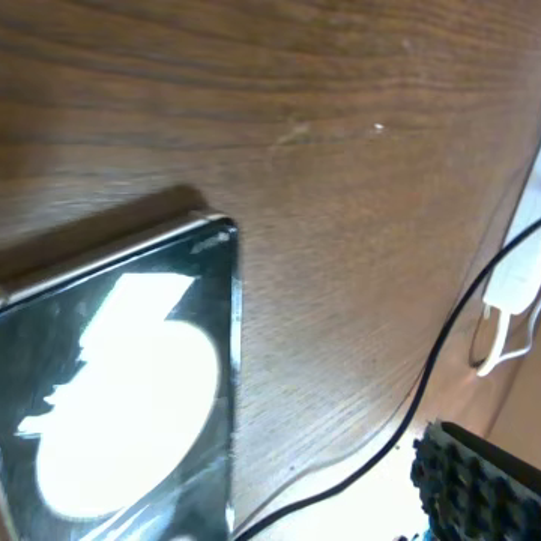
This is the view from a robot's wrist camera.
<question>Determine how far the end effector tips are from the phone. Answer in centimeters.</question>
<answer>3.0</answer>
